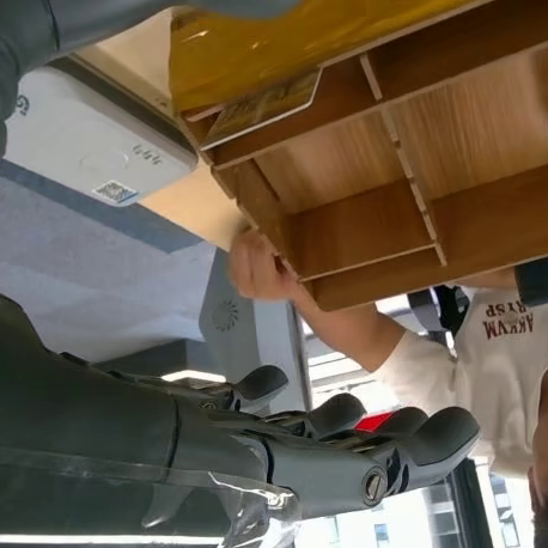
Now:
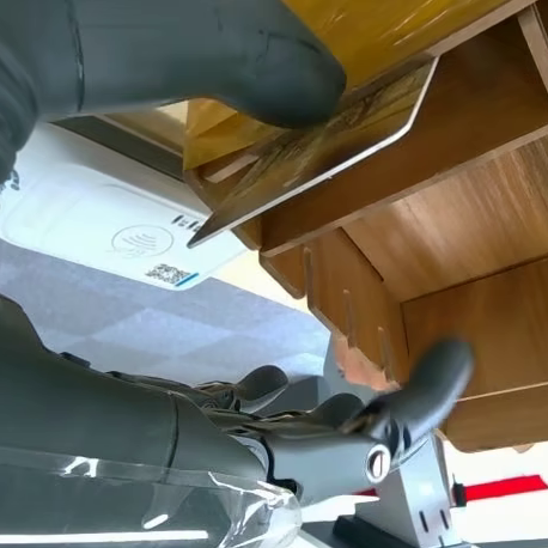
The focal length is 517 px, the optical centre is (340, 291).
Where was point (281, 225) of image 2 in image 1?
[227, 151]
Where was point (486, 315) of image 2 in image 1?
[343, 223]
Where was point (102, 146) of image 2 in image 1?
[93, 90]
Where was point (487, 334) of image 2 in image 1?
[344, 234]
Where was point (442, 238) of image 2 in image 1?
[319, 173]
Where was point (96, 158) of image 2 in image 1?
[89, 98]
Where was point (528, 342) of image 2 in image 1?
[367, 238]
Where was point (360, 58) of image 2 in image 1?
[283, 62]
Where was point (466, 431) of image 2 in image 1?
[327, 297]
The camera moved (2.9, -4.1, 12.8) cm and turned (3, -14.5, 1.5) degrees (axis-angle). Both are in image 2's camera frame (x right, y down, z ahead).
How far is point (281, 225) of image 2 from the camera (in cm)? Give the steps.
Same point in image 1: (227, 151)
Lens distortion: small
Corrected for the turn = (227, 151) rotated by (-3, 14.5, -1.5) degrees = (357, 184)
Disparity in x = 357 - 281 = 76 px
Pixels from centre = 357 - 340 = 17 px
Depth = (focal length * move right - pixels from centre * move ahead) / disparity = (517 * 2.9 - 17 * 12.8) / 76 = (1499.3 - 217.6) / 76 = 1281.7 / 76 = 16.9 cm
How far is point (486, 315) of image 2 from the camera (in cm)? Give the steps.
Same point in image 1: (343, 223)
Lens distortion: small
Corrected for the turn = (343, 223) rotated by (-3, 14.5, -1.5) degrees = (475, 247)
Disparity in y = 247 - 315 = -68 px
Pixels from centre = 247 - 291 = -44 px
Depth = (focal length * move down - pixels from centre * move ahead) / disparity = (517 * (-4.1) - (-44) * 12.8) / (-68) = (-2119.7 - (-563.2)) / (-68) = -1556.5 / (-68) = 22.9 cm
